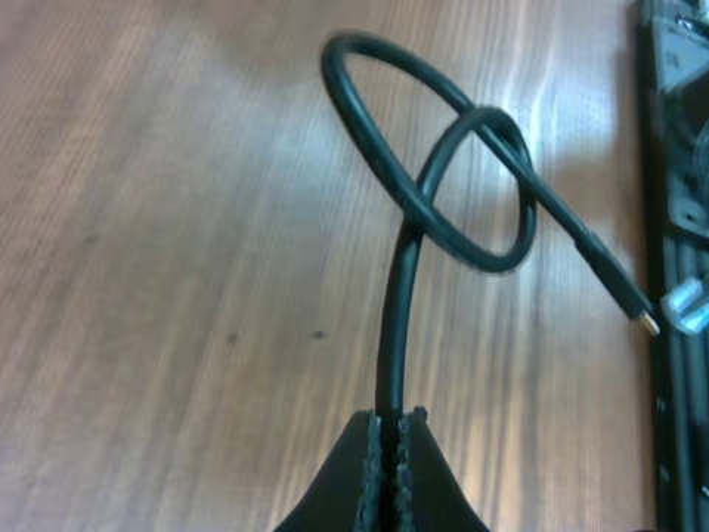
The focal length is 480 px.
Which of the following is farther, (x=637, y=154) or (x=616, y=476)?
(x=637, y=154)

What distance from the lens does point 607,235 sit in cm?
32.5

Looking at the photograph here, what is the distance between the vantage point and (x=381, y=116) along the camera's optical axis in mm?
301

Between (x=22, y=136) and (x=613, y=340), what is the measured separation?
350mm

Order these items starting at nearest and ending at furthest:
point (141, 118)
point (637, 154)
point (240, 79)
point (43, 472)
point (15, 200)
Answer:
point (43, 472) → point (15, 200) → point (141, 118) → point (240, 79) → point (637, 154)

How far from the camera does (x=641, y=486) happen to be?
273 millimetres

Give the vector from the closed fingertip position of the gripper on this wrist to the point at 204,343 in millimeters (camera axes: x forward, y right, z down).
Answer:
(138, -77, 3)

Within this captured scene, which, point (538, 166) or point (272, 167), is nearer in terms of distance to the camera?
point (272, 167)

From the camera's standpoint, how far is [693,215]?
0.317 meters

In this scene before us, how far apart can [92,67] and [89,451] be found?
190 millimetres

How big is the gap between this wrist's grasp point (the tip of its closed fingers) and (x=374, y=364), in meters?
0.158

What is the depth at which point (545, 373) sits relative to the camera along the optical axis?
278 millimetres

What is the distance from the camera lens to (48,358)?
0.702 ft

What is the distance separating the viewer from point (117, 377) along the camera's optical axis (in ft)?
0.717

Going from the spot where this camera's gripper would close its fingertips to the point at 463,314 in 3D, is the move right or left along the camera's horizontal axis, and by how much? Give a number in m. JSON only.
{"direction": "right", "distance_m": 0.057}

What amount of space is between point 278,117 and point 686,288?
11.16 inches

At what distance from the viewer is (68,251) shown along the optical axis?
22.9 centimetres

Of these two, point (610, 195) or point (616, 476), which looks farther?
point (610, 195)

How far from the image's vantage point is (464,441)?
252mm

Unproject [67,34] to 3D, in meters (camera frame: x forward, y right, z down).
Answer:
(0.260, -0.149, -0.121)

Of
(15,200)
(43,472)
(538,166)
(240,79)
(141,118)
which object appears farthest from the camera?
(538,166)

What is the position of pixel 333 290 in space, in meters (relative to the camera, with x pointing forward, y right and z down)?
(0.258, -0.011, 0.013)

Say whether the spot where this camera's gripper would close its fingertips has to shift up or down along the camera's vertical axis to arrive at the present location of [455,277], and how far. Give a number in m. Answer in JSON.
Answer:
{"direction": "up", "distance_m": 0.027}

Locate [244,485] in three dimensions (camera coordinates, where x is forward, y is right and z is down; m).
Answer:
(0.219, -0.049, 0.099)

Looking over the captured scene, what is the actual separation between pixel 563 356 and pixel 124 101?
287 mm

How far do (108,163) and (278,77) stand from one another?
0.107 metres
